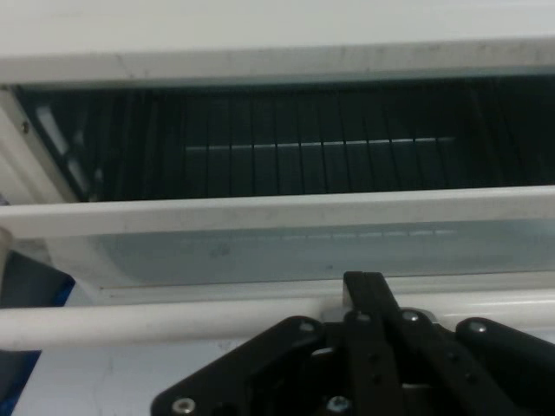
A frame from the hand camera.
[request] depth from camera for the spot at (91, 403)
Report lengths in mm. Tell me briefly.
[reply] Its depth is about 414 millimeters.
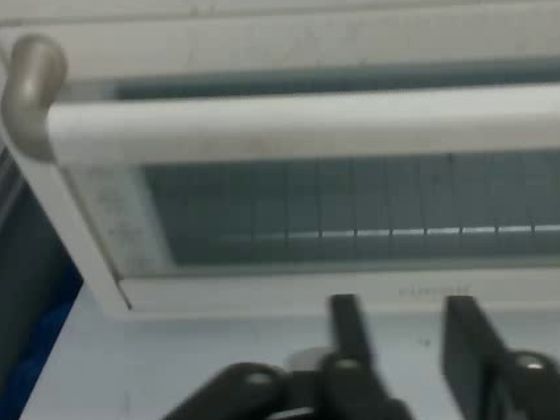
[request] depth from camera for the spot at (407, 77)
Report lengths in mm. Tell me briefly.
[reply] Its depth is about 325 millimeters.
